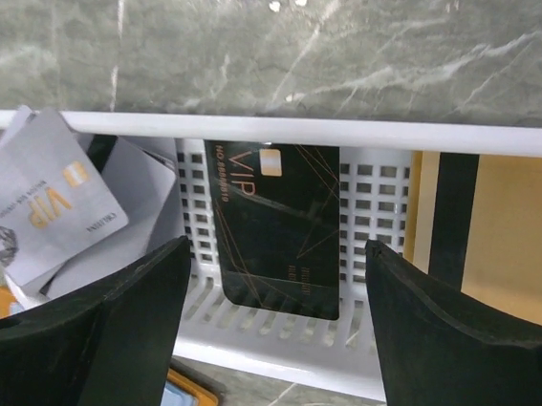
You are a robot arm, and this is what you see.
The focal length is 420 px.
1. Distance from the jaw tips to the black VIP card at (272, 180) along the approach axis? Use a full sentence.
The along-axis distance from the fingertips to the black VIP card at (272, 180) works out to 3.3 centimeters.
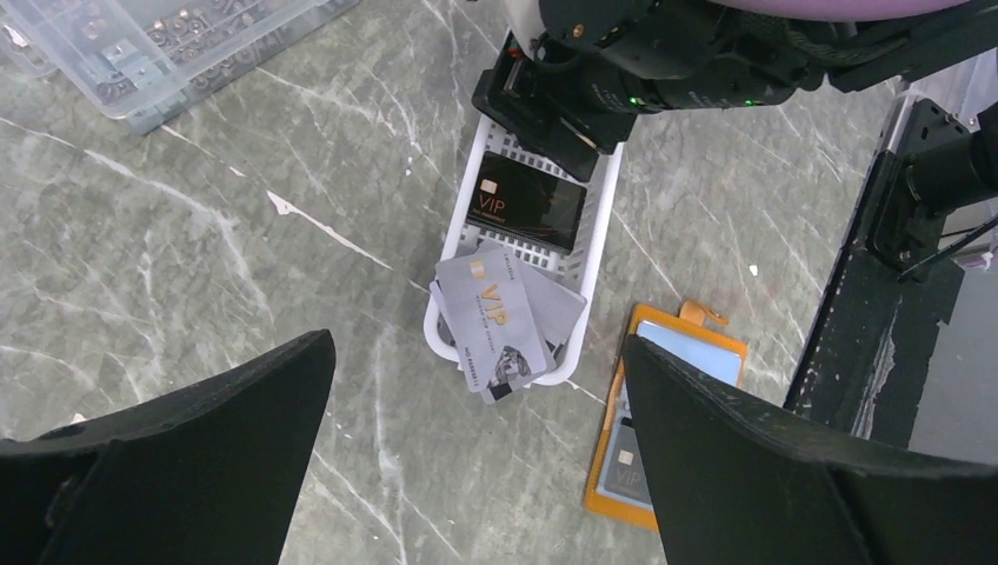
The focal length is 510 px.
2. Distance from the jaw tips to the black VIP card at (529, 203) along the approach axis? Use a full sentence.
The along-axis distance from the fingertips to the black VIP card at (529, 203) works out to 20.9 centimeters.
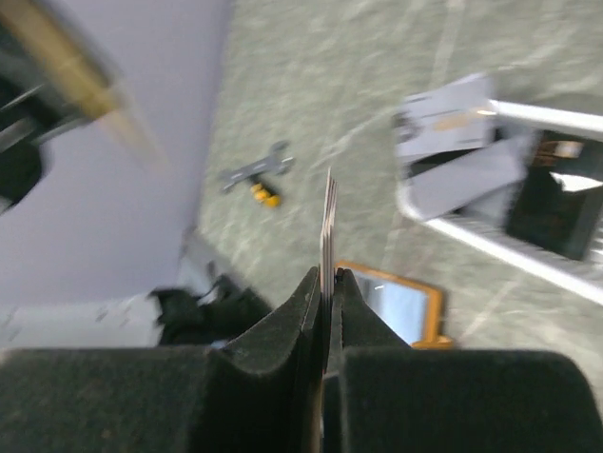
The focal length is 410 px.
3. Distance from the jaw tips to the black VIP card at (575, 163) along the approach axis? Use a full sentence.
The along-axis distance from the fingertips to the black VIP card at (575, 163) works out to 13.6 centimeters.
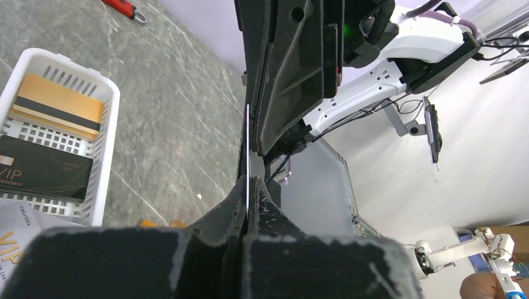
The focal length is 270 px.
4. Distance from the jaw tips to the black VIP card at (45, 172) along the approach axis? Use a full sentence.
The along-axis distance from the fingertips to the black VIP card at (45, 172) works out to 7.7 centimeters.
